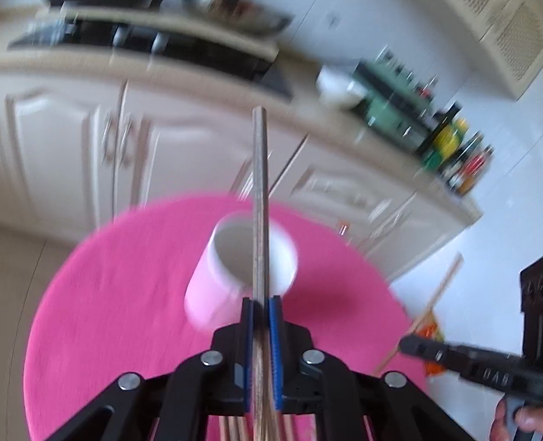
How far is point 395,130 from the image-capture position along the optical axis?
0.698m

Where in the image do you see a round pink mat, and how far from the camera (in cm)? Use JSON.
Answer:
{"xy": [105, 317], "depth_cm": 21.8}

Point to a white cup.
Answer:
(243,269)

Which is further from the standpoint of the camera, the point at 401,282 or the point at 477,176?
the point at 401,282

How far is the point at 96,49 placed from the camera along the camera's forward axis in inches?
15.40

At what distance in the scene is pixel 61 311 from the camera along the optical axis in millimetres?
195

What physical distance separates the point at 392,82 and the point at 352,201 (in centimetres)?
38.5

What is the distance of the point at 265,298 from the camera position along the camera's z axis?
118 millimetres

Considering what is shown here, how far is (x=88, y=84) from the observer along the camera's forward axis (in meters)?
0.397

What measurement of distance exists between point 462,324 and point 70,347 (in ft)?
3.788

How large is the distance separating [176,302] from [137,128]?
1.392ft

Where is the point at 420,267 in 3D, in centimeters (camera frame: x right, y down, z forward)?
(68.3, 20.0, 106.0)

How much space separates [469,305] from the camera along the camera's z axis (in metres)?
0.779

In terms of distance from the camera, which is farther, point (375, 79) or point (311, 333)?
point (375, 79)

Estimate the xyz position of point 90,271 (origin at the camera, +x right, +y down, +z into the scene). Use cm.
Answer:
(-19.7, 5.2, 23.8)

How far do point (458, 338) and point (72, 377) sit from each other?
3.776 feet

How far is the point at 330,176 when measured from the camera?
66.3 cm

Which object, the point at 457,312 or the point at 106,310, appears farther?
the point at 457,312

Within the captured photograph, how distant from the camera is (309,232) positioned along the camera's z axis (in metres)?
0.443

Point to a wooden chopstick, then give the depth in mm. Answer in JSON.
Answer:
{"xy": [259, 191], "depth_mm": 142}
